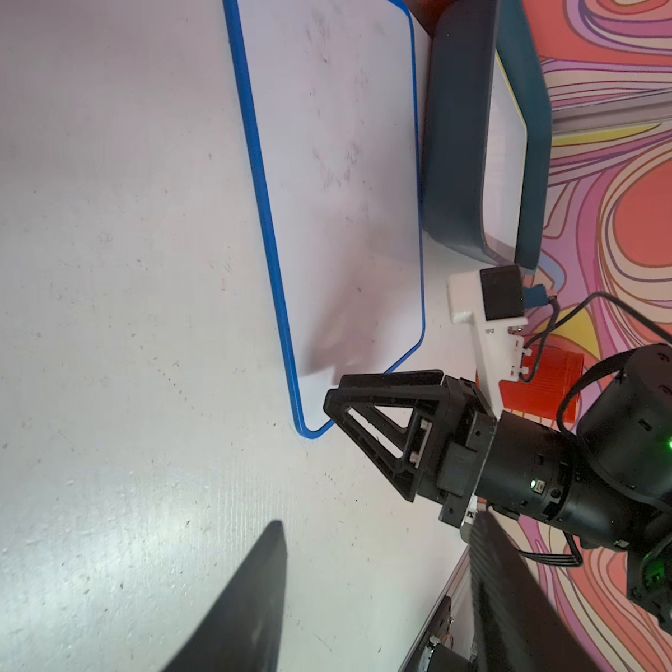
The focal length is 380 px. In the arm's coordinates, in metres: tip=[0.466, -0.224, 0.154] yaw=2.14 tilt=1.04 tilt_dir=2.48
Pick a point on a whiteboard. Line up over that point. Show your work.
Whiteboard: pixel (325, 57)
Going straight down, the gripper lands at: (105, 424)
Offset right in the picture ≈ 0.154 m
Offset up in the picture ≈ 0.194 m
Picture right, in the arm's axes = (cos(yaw), sin(yaw)) = (cos(2.14), sin(2.14)) = (-0.539, 0.842)
Picture up, in the arm's axes = (-sin(yaw), cos(yaw)) = (-0.842, -0.539)
Move = offset right × picture right + offset up × picture up = 0.154 × (-0.539, 0.842) + 0.194 × (-0.842, -0.539) = (-0.246, 0.025) m
Goal = tip + move = (0.466, -0.224) + (-0.246, 0.025) = (0.220, -0.199) m
Length of the move = √((-0.246)² + 0.025²) = 0.247 m
Lined up before moving (within 0.02 m)? 0.247 ≥ 0.02, so no
